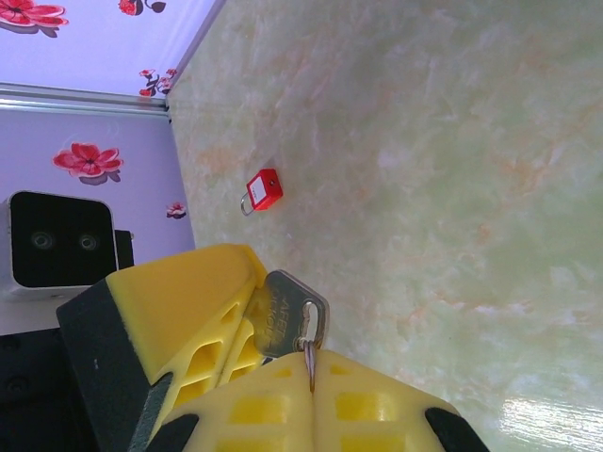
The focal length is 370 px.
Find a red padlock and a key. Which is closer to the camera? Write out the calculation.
Red padlock: at (265, 190), depth ≈ 45.2 cm
Key: at (284, 308), depth ≈ 10.5 cm
Compare the depths: 10.5 < 45.2
Closer: key
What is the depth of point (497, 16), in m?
0.244
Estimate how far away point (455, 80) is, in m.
0.272
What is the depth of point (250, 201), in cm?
52.4
